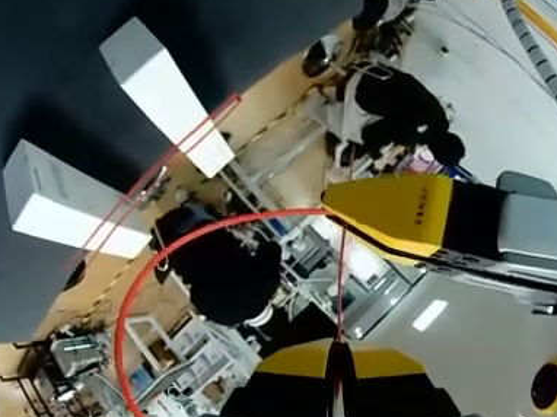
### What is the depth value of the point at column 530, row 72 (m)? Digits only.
1.57

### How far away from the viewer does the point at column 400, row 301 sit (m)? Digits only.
5.84

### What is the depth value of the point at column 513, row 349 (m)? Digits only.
1.76

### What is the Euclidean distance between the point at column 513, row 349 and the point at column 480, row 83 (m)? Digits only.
2.36

